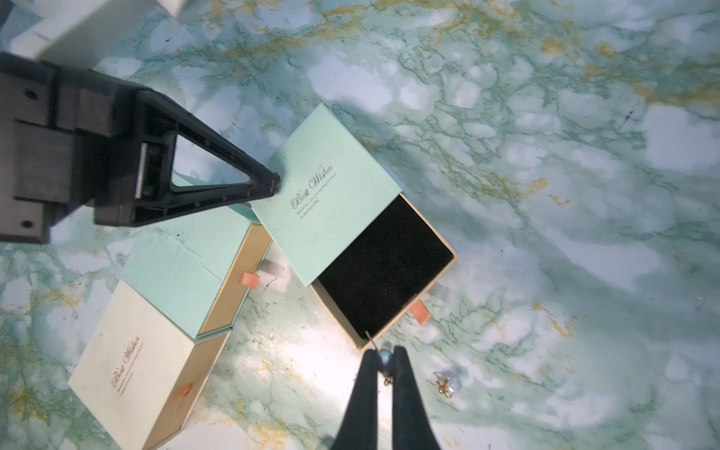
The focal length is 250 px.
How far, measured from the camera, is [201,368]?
0.205 meters

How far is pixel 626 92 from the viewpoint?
6.97 inches

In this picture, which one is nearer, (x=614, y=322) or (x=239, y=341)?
(x=614, y=322)

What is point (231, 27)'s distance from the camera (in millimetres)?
264

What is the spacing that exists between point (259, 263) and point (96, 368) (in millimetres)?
145

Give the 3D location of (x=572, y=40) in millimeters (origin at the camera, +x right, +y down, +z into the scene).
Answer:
(149, -127, 189)

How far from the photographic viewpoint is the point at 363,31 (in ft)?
0.750

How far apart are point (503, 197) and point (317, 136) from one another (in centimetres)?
14.3

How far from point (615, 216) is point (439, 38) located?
7.16 inches

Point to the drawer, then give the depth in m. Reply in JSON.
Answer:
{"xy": [386, 265], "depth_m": 0.170}

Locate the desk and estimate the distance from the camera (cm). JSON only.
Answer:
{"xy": [584, 195], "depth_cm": 17.4}

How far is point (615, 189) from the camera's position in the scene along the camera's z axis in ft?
0.560

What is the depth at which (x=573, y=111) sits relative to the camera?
183 millimetres

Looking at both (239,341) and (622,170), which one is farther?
(239,341)

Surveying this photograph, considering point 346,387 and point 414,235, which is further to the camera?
point 346,387

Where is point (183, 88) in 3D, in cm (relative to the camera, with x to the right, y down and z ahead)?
(-20.4, -13.1, 26.7)

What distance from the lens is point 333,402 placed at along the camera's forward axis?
191mm

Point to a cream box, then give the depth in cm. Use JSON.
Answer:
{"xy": [132, 350], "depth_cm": 19.5}

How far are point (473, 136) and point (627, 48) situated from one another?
0.395 ft

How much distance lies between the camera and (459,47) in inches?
8.16
